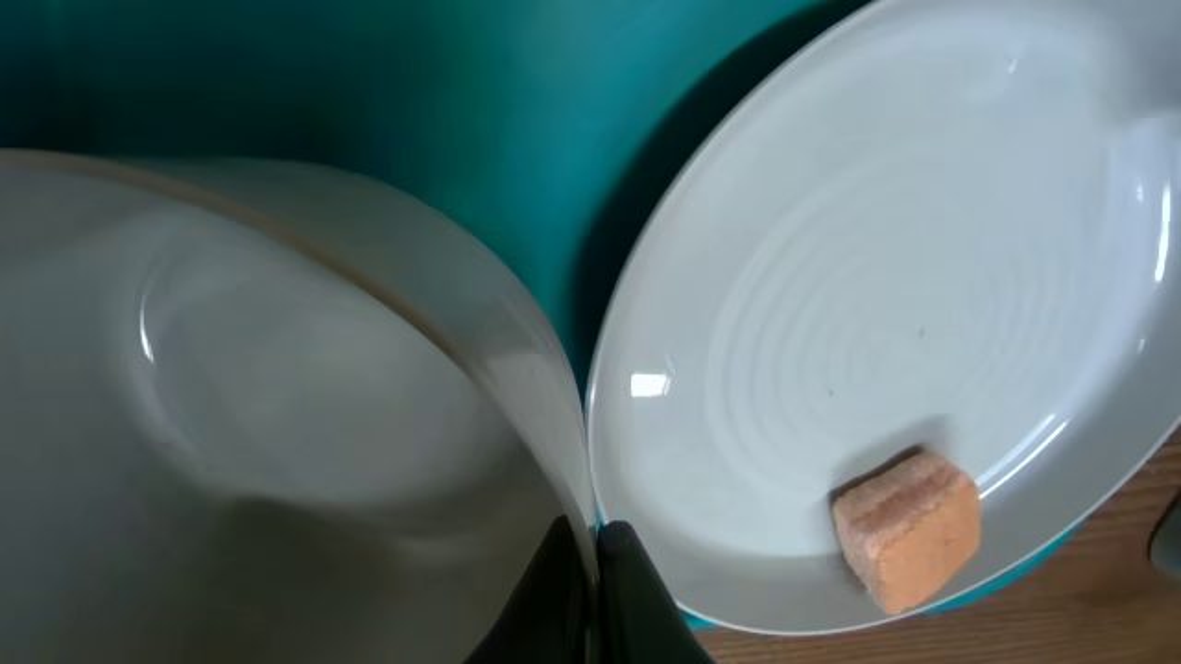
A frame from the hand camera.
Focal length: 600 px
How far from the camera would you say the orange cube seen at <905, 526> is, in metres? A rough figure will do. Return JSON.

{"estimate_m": 0.17}

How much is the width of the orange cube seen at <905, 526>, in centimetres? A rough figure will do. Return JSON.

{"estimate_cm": 4}

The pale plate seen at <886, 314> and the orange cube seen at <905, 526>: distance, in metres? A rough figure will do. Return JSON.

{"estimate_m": 0.06}

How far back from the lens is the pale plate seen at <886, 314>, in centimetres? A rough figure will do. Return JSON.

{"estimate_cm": 16}

